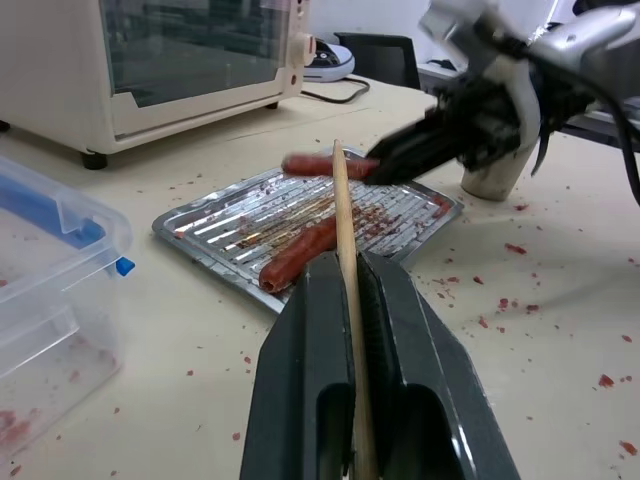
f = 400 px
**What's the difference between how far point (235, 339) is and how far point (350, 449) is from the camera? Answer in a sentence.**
Compared with point (350, 449), point (235, 339) is farther from the lens by 12.2 cm.

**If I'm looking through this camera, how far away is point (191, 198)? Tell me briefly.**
Point (191, 198) lies at roughly 29.3 cm from the camera.

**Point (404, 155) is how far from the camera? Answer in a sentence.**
From where the picture was taken, point (404, 155) is about 25.1 cm away.

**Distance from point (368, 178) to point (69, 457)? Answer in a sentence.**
Point (368, 178) lies at a distance from point (69, 457) of about 21.0 cm.

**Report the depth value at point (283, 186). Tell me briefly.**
By my estimate, point (283, 186) is 32.4 cm from the camera.

